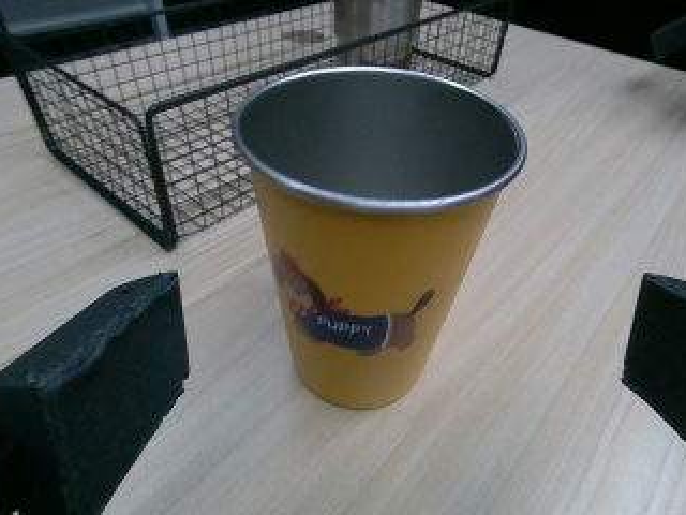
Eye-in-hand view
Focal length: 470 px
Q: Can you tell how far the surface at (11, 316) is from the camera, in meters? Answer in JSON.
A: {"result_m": 0.225}
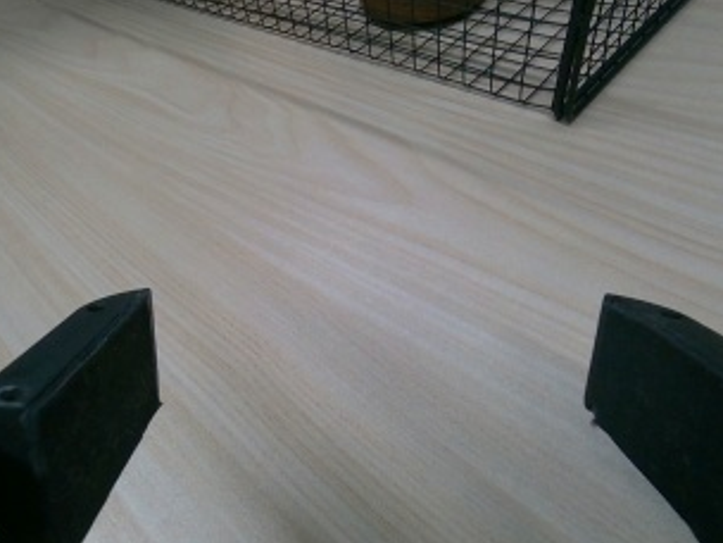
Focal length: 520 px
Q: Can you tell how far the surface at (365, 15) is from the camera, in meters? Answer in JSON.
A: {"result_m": 0.277}
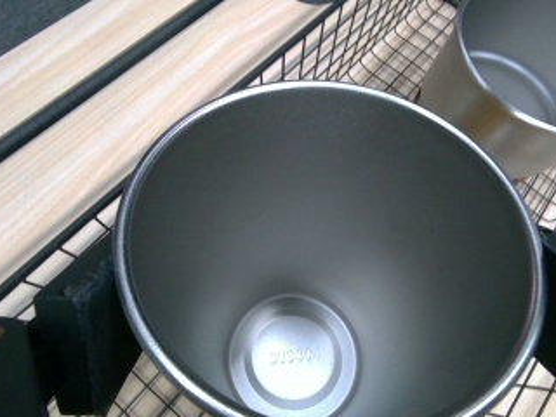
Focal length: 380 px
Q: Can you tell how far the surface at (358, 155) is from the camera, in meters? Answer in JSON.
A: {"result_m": 0.095}
